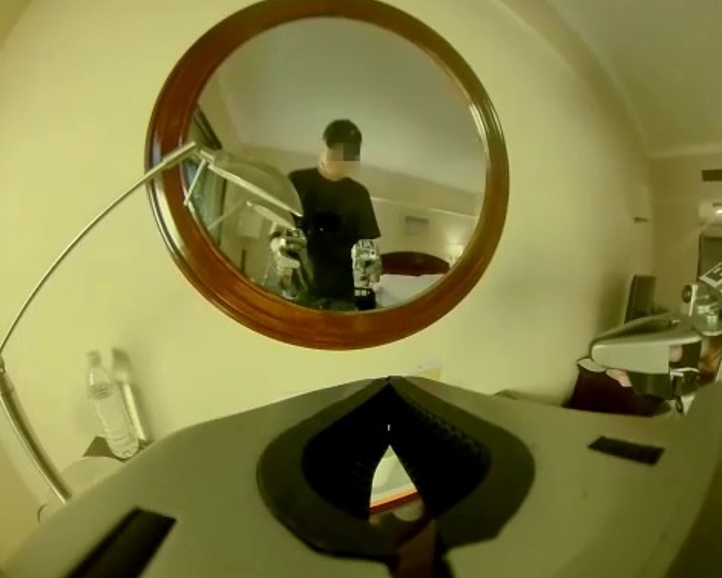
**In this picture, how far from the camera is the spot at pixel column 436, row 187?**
45.9 centimeters.

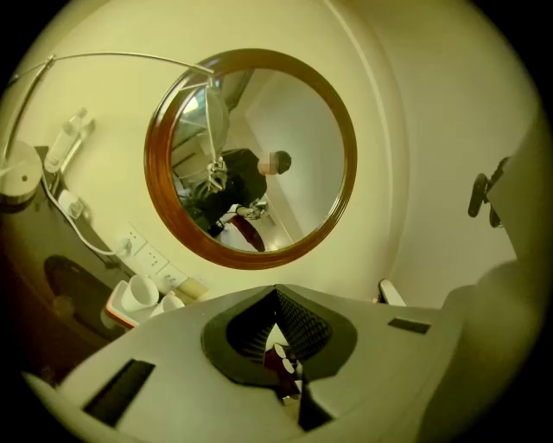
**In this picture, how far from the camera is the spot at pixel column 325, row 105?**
38.8 centimeters.

